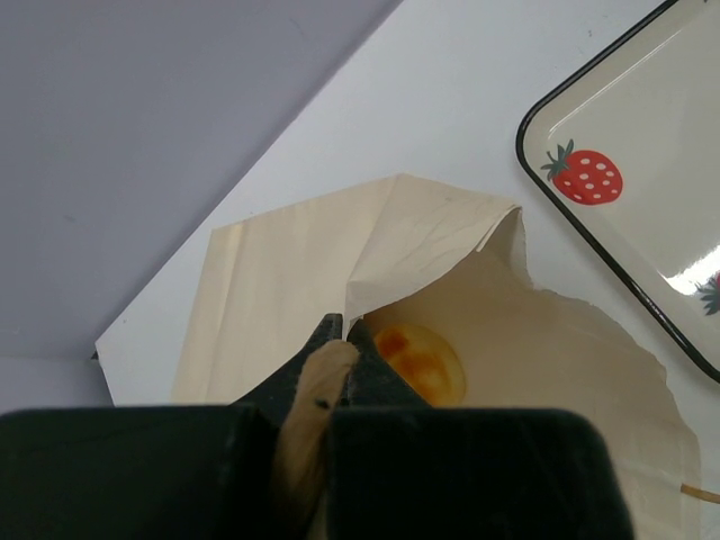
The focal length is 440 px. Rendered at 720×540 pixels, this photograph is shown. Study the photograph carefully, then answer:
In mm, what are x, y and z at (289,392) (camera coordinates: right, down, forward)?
(-14, 22, 85)

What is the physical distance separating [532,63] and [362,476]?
42.7 centimetres

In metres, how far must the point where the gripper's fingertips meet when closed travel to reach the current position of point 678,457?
0.255

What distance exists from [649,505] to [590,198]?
0.210 m

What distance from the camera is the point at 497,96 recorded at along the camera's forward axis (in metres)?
0.389

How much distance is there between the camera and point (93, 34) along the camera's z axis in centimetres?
35.3

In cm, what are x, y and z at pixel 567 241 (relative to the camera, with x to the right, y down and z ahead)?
(15.6, -2.7, 33.4)

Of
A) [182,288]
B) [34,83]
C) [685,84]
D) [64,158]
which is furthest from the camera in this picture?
[182,288]

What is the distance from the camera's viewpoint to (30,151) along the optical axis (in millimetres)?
389

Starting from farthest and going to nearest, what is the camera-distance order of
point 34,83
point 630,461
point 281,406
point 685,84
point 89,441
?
point 34,83
point 685,84
point 630,461
point 281,406
point 89,441

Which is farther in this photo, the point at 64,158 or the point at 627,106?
the point at 64,158

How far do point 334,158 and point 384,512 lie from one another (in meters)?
0.457

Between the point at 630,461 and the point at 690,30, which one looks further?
the point at 690,30

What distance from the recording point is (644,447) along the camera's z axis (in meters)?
0.277

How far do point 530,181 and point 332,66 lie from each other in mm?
270

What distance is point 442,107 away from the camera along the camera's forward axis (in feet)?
1.359

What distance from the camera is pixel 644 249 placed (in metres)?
0.307

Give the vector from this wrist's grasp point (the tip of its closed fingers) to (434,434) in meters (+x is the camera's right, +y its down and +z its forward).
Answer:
(0.011, -0.004, -0.117)

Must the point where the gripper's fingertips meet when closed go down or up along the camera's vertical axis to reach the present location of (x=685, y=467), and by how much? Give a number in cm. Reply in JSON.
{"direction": "down", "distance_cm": 10.2}

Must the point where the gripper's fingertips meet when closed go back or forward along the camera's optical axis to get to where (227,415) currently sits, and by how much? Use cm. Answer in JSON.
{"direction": "back", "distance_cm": 11.4}

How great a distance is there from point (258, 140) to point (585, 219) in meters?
0.363

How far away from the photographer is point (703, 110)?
1.010 ft

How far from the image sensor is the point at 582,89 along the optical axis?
34.6 cm

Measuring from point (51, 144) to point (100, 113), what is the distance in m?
0.052

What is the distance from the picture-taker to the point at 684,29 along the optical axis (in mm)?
324

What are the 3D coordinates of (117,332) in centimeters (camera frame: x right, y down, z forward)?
(-32.5, 7.4, 57.7)

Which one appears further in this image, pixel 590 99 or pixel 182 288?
pixel 182 288
